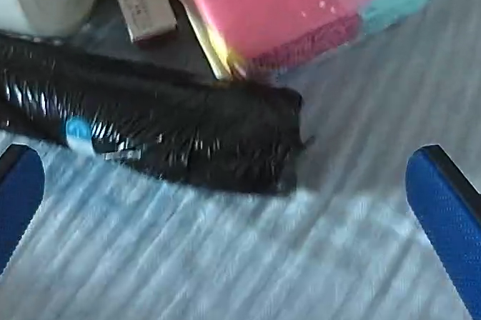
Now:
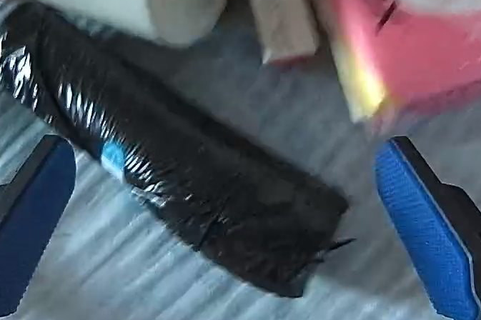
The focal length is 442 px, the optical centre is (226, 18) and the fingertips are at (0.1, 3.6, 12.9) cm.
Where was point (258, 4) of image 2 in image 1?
out of view
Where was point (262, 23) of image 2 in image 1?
[124, 5]
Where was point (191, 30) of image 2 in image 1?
[66, 21]
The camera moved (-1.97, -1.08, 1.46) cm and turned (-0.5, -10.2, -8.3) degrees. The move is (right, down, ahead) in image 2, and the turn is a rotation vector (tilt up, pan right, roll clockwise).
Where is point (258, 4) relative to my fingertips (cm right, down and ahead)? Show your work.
Same point in image 1: out of view, so can't triangulate
Depth by eye: about 14.6 cm
Right of the camera = (x - centre x) * depth / focal length = (258 - 226) * 14.6 / 442 = 1.1 cm
Down from the camera = (y - centre y) * depth / focal length = (4 - 18) * 14.6 / 442 = -0.5 cm
Offset = (right, down, depth) - fingertips = (1.1, -0.5, 14.6) - (0.1, 3.6, 12.9) = (1.0, -4.1, 1.7) cm
Between the fingers? no
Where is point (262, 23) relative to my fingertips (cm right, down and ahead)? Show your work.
Same point in image 1: (124, 5)
Lens distortion: small
With the camera's turn undone = (124, 5) rotated by (0.5, 10.2, 8.3) degrees = (207, -7)
Parallax in x = 207 - 262 = -55 px
Pixels from centre = 207 - 226 = -19 px
Depth = (focal length * move right - pixels from centre * move ahead) / parallax = (442 * (-1.97) - (-19) * 1.46) / (-55) = (-870.74 - (-27.74)) / (-55) = -843 / (-55) = 15.3 cm
Right of the camera = (x - centre x) * depth / focal length = (262 - 226) * 15.3 / 442 = 1.2 cm
Down from the camera = (y - centre y) * depth / focal length = (23 - 18) * 15.3 / 442 = 0.2 cm
Offset = (right, down, depth) - fingertips = (1.2, 0.2, 15.3) - (0.1, 3.6, 12.9) = (1.1, -3.4, 2.4) cm
Between the fingers? no
